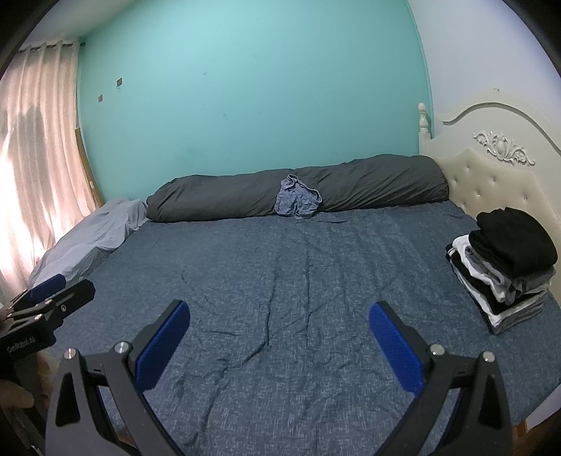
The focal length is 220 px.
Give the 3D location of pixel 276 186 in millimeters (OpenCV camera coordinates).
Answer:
(-15, -271, 1063)

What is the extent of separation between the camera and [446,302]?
0.431 metres

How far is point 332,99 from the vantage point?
1045mm

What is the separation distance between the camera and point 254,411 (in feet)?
1.002

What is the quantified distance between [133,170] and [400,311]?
6.126 ft

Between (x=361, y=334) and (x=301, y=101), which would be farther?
(x=301, y=101)

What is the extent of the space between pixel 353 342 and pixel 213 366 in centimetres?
32.4

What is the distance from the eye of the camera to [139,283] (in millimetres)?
707

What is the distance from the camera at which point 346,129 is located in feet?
3.690

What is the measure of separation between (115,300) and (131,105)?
142.1 centimetres

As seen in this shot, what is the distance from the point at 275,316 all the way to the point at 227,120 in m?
1.177

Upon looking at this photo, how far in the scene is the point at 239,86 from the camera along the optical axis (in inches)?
41.20

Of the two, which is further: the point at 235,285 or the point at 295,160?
the point at 295,160

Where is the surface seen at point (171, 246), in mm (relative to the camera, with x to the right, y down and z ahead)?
(-510, 32, 934)

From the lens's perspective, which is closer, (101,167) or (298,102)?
(298,102)

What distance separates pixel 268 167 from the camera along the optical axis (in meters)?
1.293

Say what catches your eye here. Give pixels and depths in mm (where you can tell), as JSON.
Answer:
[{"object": "curtain", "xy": [38, 158]}, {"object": "teal wall", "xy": [245, 87], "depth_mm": 1049}, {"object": "cream headboard", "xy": [497, 175]}, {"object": "long dark grey bolster", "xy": [345, 186], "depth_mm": 985}]

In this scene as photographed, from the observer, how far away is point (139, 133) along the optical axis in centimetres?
120.9
